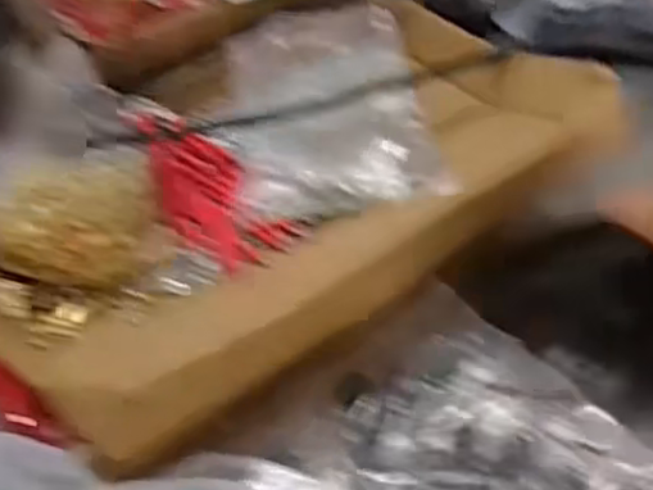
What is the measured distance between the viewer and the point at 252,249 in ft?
1.594

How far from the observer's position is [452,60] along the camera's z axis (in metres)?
0.574

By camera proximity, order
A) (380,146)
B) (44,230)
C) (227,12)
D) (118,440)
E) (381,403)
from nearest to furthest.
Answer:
1. (118,440)
2. (381,403)
3. (44,230)
4. (380,146)
5. (227,12)

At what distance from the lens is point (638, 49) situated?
596mm

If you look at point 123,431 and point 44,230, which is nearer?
point 123,431

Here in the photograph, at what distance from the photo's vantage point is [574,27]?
2.012 feet

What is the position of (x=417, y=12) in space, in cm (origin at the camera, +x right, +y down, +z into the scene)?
(5.7, -14.6, 58.6)

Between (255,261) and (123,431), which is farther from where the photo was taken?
(255,261)

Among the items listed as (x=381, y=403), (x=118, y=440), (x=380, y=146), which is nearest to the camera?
(x=118, y=440)

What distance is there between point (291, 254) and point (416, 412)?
11.4cm

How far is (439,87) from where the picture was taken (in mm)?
568

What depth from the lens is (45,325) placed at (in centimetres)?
47.6

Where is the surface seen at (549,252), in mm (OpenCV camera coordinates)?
(109, 3, 450)

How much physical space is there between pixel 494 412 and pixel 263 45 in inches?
10.84

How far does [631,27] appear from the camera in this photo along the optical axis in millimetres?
599

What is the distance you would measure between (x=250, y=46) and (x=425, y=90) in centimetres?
10.9

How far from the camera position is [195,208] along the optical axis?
52.6cm

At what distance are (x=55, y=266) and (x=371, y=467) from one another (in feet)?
0.673

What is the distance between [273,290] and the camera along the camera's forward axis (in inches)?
18.57

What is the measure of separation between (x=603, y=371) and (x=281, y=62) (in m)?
0.271

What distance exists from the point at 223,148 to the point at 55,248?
120 millimetres

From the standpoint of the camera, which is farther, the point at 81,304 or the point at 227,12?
the point at 227,12

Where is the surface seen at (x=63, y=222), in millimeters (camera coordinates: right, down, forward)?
(-136, -12, 482)
